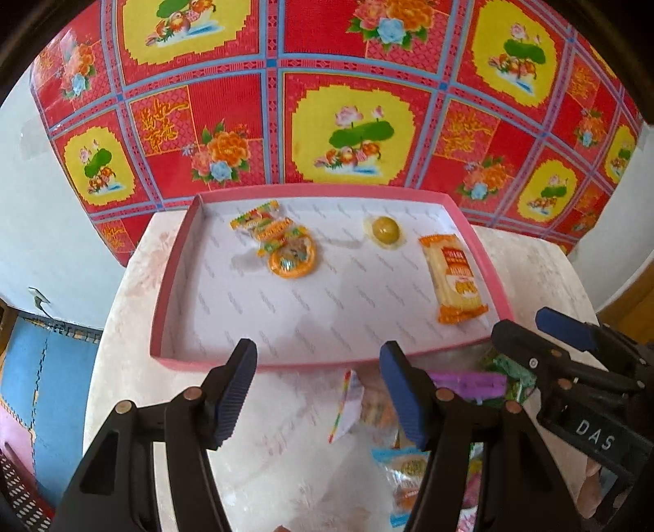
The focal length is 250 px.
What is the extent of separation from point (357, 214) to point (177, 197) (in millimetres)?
206

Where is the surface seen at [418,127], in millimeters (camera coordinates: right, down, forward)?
(95, -143, 190)

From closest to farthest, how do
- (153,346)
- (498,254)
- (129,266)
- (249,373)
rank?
(249,373)
(153,346)
(129,266)
(498,254)

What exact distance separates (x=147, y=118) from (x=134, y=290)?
0.165 m

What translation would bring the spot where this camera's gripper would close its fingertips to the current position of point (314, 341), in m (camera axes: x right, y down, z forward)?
(-0.002, 0.011, 0.050)

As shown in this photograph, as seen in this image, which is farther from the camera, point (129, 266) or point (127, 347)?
point (129, 266)

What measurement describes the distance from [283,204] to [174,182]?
0.127 metres

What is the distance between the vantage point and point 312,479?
12.4 centimetres

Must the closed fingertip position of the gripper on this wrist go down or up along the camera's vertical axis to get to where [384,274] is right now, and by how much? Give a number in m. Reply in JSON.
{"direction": "up", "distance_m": 0.039}

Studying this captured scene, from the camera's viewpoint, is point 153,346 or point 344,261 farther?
point 344,261

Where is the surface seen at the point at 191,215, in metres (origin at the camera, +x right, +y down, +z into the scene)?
(-0.121, -0.061, 0.215)

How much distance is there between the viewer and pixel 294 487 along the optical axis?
0.392 feet

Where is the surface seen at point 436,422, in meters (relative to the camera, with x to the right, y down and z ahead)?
(0.038, 0.046, 0.065)

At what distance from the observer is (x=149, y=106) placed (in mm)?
149

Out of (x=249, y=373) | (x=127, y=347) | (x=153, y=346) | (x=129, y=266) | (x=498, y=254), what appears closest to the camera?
(x=249, y=373)

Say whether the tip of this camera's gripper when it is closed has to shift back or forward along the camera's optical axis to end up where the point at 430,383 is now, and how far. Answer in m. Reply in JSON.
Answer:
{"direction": "back", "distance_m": 0.050}

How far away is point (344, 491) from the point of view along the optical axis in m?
0.119

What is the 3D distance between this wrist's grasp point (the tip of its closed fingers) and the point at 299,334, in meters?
0.054

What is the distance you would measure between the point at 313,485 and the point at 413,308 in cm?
15.8

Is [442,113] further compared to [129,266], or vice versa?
[129,266]

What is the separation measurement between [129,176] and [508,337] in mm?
365

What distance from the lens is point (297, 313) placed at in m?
0.192

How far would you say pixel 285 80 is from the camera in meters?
0.156

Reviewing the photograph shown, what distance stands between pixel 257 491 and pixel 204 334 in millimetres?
122

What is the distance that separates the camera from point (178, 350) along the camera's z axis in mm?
165

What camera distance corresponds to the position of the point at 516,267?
24.3cm

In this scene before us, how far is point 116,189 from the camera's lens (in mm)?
216
